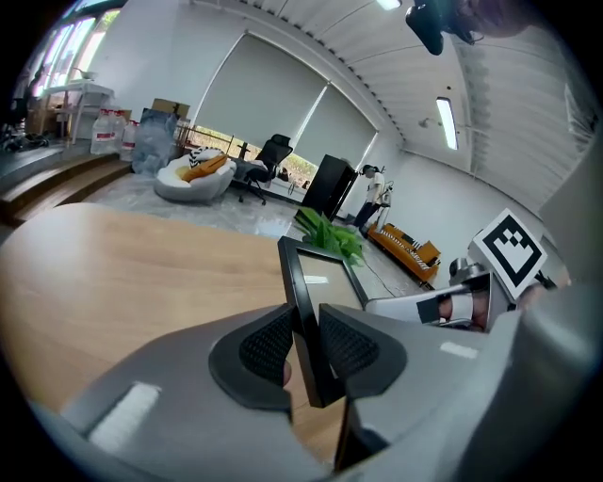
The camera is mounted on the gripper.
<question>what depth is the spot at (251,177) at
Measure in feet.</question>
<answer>The estimated depth of the spot at (251,177) from the camera is 6.1 feet.</answer>
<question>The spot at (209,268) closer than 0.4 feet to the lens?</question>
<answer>no</answer>
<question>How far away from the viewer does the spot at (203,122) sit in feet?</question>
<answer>In camera coordinates, the spot at (203,122) has a depth of 4.9 feet.</answer>
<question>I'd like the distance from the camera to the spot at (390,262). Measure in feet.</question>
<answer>The estimated depth of the spot at (390,262) from the camera is 8.6 feet.</answer>
